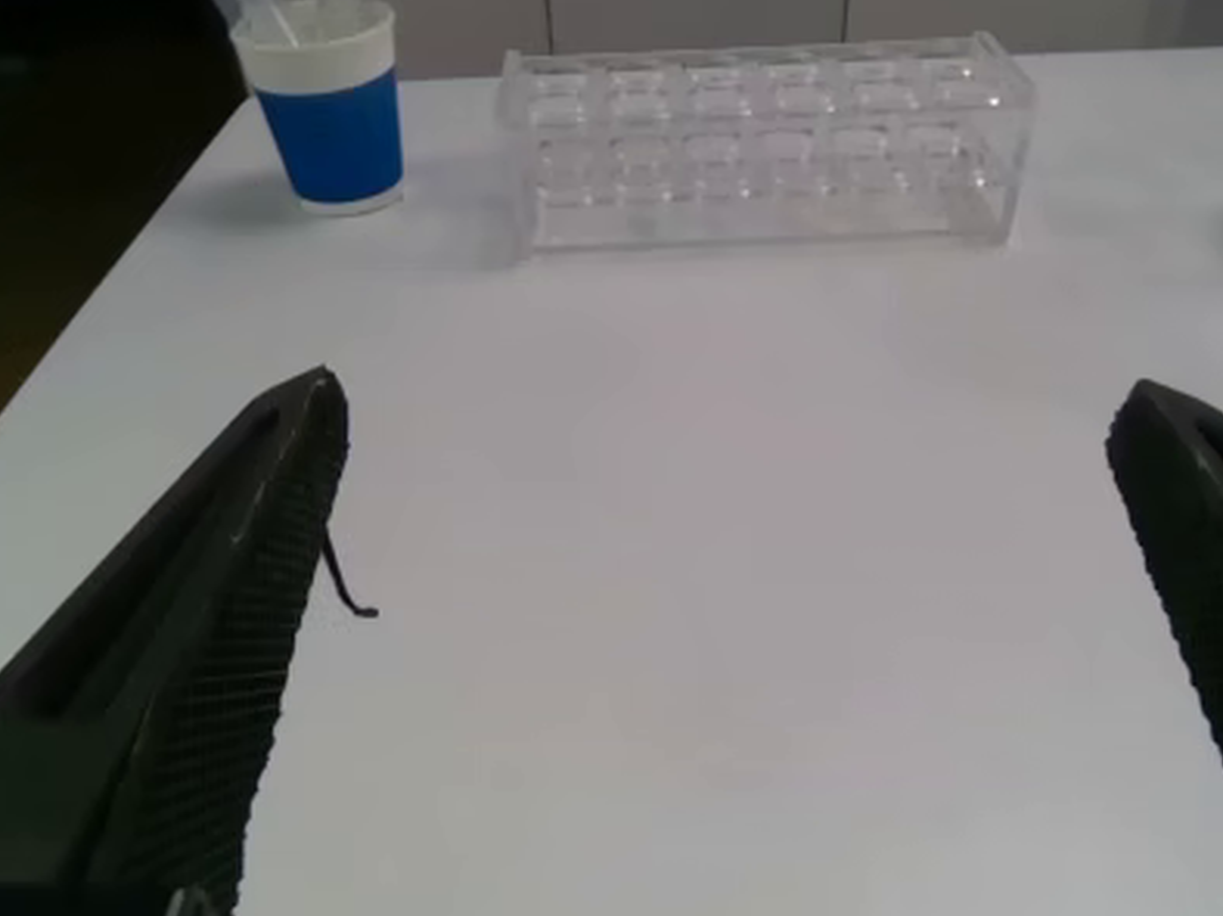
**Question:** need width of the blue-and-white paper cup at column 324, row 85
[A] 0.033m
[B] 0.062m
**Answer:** [B]

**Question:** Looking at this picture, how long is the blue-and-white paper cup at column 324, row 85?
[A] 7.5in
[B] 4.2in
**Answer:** [B]

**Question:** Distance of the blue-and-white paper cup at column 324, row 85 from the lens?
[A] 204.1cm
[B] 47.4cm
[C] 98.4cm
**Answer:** [B]

